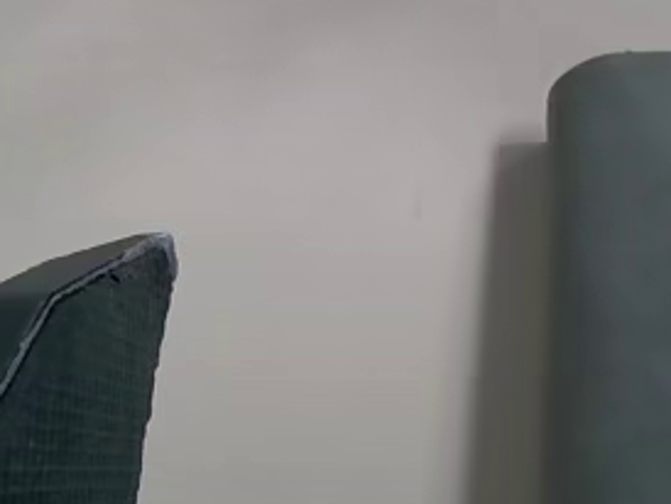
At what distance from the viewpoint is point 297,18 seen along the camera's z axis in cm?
28.7

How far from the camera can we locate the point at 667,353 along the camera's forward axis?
17.2 cm

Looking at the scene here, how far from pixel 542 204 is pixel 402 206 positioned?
34 mm

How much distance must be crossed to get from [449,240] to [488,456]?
2.24 inches

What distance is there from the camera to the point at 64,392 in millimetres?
77

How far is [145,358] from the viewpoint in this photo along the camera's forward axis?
0.312 feet

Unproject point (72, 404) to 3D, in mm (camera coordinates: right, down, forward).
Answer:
(-20, 12, 78)

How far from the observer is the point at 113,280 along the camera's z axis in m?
0.089

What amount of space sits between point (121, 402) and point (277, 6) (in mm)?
220

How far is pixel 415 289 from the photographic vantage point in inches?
8.69

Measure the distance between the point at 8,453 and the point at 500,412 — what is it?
14.2 centimetres

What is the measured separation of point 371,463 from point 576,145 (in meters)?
0.081

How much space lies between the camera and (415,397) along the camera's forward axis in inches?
7.95

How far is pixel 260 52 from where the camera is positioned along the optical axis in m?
0.278

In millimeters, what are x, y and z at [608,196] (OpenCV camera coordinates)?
(56, -11, 197)

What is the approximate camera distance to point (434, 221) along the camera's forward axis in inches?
9.19

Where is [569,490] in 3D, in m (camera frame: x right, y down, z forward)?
(0.039, 0.040, 0.163)
